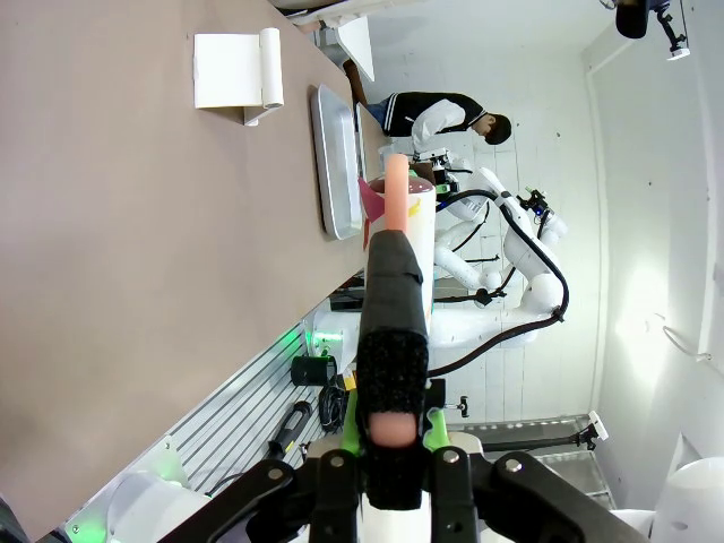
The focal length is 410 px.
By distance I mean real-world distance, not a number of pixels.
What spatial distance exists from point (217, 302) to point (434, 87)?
411.0cm

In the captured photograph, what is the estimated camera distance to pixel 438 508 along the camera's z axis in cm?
8.2

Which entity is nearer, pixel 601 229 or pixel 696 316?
pixel 696 316

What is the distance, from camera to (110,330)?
305 millimetres

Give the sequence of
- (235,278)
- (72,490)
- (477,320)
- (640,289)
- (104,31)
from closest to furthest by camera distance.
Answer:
(72,490) → (104,31) → (235,278) → (477,320) → (640,289)

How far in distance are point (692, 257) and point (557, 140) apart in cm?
206.3

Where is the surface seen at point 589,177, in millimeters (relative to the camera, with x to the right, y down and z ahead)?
(2305, -1019, 3645)

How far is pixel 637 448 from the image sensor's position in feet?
8.835

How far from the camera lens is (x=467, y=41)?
362.1 cm

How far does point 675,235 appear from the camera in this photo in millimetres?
2272

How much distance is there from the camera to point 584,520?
2.83 inches

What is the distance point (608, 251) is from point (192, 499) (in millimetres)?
4169

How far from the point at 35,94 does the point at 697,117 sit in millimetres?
2973

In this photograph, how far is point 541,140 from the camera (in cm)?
373.7

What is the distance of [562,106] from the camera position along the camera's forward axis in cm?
360.8

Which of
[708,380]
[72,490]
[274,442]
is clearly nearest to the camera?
[72,490]

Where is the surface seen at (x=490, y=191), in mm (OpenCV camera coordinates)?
(384, -258, 1176)

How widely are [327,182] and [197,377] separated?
0.546 m

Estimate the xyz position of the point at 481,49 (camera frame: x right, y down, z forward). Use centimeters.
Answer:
(124.5, -239.3, 372.7)

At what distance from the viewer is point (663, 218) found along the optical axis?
8.058ft

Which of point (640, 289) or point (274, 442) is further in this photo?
point (640, 289)

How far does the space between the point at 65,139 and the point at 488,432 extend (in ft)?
15.280

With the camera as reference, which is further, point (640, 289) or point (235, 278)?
point (640, 289)
